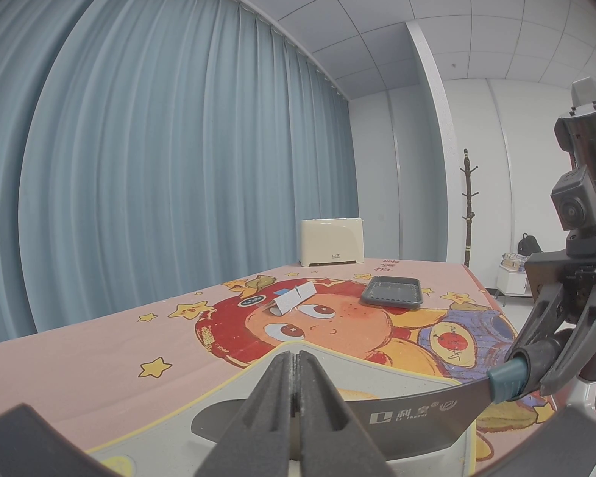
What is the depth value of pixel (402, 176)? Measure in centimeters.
The camera is 255.5 cm from pixel (402, 176).
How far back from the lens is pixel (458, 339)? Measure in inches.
Approximately 7.3 in.
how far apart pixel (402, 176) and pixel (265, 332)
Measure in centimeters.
approx 293.9 cm
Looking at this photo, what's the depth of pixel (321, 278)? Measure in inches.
That's 20.5 in.
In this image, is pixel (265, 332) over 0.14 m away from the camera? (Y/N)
Y.
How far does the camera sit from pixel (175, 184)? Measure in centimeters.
It's 84.0 cm away.
